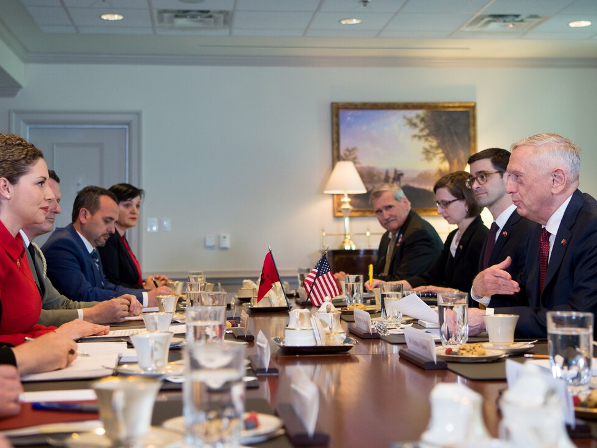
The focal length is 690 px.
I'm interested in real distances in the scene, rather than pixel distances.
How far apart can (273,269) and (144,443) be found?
7.24 feet

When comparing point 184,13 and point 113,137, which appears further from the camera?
point 113,137

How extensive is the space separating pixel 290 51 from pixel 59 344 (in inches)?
205

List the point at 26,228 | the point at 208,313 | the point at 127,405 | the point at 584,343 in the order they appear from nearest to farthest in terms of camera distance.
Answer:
the point at 127,405 < the point at 584,343 < the point at 208,313 < the point at 26,228

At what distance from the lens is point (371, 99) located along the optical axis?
6.65 metres

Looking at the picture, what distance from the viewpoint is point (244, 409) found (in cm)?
117

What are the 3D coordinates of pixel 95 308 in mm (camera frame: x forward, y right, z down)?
(2675, -795, 331)

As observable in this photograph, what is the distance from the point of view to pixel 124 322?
2.74m

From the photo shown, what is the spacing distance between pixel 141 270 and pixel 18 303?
4.17 meters

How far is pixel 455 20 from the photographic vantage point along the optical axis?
5.55 meters

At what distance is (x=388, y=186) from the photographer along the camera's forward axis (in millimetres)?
5379

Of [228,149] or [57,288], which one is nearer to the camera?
[57,288]

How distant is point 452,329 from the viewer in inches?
74.1

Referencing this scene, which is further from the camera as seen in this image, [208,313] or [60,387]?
[208,313]

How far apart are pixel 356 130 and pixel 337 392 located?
539cm

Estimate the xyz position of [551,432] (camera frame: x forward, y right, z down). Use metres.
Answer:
(0.74, 0.27, 0.22)

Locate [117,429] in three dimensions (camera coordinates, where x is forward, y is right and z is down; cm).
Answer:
(88, -23, 26)

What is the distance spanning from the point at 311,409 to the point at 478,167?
2950 mm

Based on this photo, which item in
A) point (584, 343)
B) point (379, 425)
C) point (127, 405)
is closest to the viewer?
point (127, 405)

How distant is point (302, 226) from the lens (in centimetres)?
655

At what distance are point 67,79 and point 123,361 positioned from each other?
523cm

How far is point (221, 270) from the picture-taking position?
6.43 m

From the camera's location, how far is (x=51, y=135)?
6.43 meters
